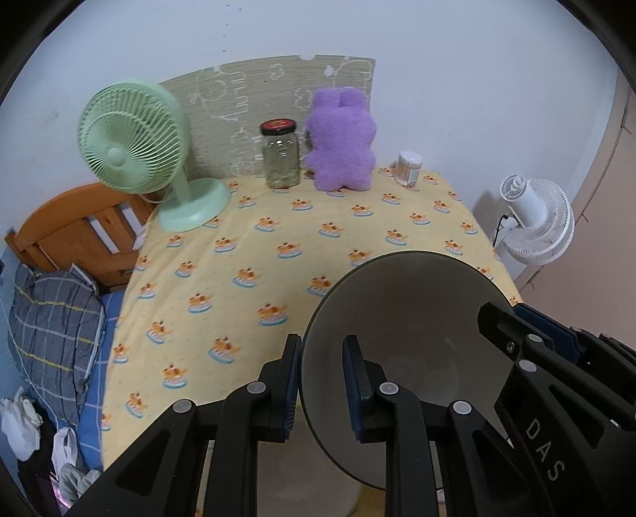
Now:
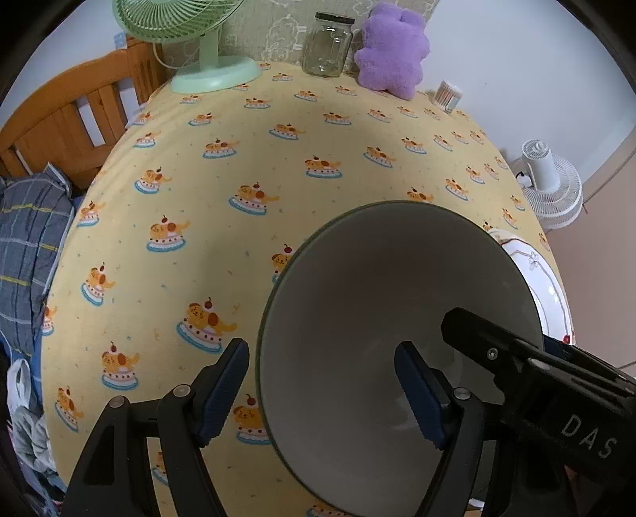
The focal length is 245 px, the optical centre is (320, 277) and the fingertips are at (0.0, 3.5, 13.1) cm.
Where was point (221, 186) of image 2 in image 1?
[202, 338]
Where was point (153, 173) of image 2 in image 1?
[157, 326]
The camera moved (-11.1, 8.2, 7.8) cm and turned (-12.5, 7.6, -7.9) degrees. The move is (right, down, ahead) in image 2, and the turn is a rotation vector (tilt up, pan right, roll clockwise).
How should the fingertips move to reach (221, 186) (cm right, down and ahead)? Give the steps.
Same point in image 1: (202, 338)
Lens distortion: too large to triangulate
Depth by eye ≈ 20.6 cm
Right of the camera ≈ -9.3 cm
Down from the camera ≈ -8.6 cm
Offset = (right, down, depth) − fingertips = (-9.3, -8.6, 20.6) − (0.0, 3.5, 13.1) = (-9.3, -12.1, 7.5) cm
Between the fingers? no
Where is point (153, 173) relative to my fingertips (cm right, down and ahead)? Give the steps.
Same point in image 1: (157, 326)
Lens distortion: too large to triangulate
Depth by eye ≈ 19.7 cm
Right of the camera ≈ -17.7 cm
Down from the camera ≈ -11.0 cm
Offset = (right, down, depth) − fingertips = (-17.7, -11.0, 19.7) − (0.0, 3.5, 13.1) = (-17.7, -14.5, 6.6) cm
Between the fingers? no
